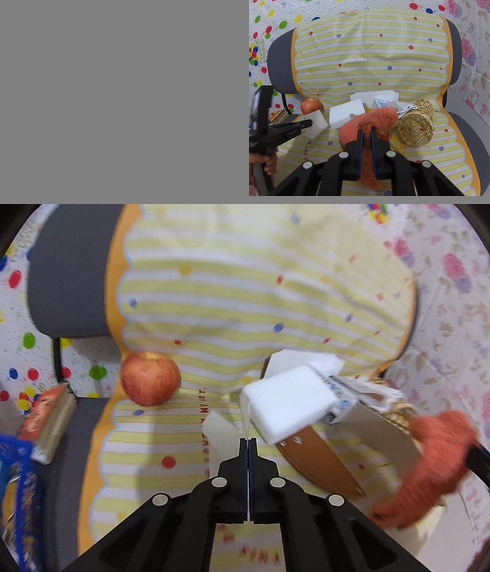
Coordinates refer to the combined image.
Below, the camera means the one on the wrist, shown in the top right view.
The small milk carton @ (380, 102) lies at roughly 38 cm from the camera.
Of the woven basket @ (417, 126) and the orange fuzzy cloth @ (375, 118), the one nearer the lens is the orange fuzzy cloth.
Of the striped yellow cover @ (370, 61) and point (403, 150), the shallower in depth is point (403, 150).
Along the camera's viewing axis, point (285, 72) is 37 cm out.
